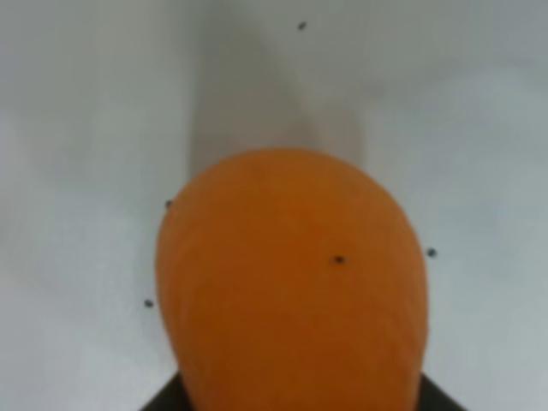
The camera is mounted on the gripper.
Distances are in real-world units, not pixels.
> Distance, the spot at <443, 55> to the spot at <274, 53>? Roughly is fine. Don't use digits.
Four centimetres.
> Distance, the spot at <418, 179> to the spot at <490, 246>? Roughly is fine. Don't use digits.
Three centimetres.
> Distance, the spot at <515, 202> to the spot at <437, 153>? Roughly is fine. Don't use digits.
Two centimetres.
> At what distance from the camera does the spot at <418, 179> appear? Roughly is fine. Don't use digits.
Twelve centimetres.
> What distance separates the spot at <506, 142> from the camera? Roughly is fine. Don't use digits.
Twelve centimetres.
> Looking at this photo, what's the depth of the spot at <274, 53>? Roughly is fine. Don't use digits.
Eleven centimetres.
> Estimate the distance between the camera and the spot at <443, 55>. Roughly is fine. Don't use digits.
Eleven centimetres.
